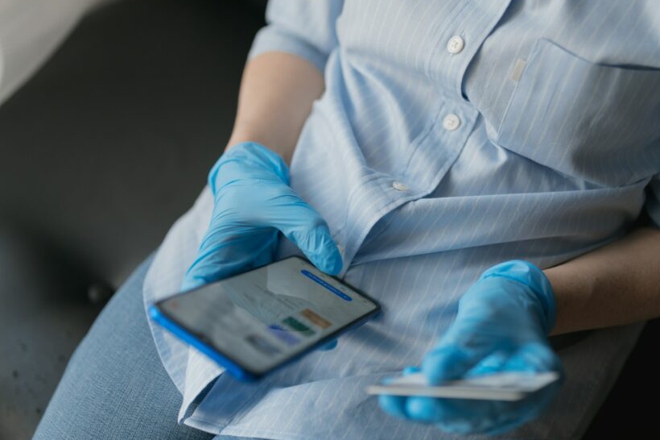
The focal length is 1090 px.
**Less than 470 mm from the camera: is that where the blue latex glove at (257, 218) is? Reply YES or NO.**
NO

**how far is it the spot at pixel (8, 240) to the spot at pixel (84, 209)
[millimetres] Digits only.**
74

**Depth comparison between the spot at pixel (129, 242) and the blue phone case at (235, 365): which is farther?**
spot at pixel (129, 242)

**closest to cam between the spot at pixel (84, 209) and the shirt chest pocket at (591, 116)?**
shirt chest pocket at (591, 116)

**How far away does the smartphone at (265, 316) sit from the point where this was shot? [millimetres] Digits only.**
715

